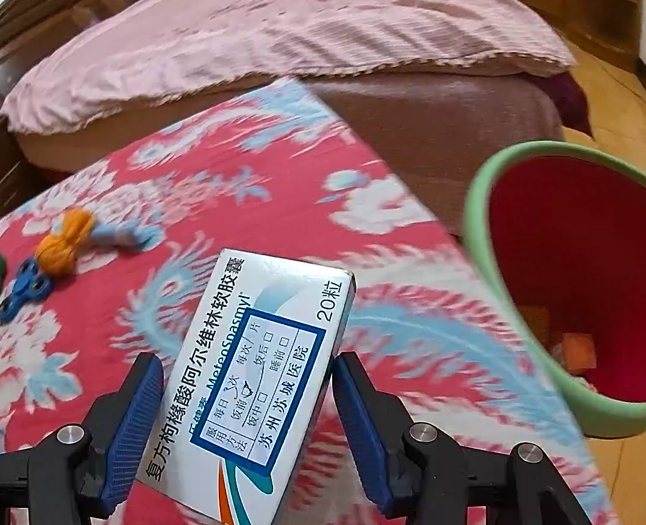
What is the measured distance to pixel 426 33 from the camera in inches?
21.75

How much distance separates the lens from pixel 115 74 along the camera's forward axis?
0.898 m

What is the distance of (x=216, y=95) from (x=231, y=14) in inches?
23.39

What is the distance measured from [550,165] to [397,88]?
0.369m

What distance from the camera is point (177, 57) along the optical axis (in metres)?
0.798

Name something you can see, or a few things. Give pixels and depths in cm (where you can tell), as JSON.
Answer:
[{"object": "red floral tablecloth", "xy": [113, 310], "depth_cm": 23.0}, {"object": "green-rimmed red bin", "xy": [607, 285]}]

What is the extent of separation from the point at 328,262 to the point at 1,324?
291 millimetres

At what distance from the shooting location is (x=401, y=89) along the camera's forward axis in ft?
1.911

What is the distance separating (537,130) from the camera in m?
0.539

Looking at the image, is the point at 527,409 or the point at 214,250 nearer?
the point at 527,409

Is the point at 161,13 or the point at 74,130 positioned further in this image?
the point at 161,13

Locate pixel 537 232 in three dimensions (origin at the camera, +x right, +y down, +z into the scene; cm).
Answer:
(22.0, -3.0, 33.8)

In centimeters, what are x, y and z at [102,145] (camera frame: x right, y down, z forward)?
(-67.4, -37.6, 99.2)

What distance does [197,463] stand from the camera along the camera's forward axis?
97 mm

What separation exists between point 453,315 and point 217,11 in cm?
145.1

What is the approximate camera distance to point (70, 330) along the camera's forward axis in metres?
0.225

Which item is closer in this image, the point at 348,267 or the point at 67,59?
the point at 348,267

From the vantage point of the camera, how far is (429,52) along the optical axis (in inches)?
21.65
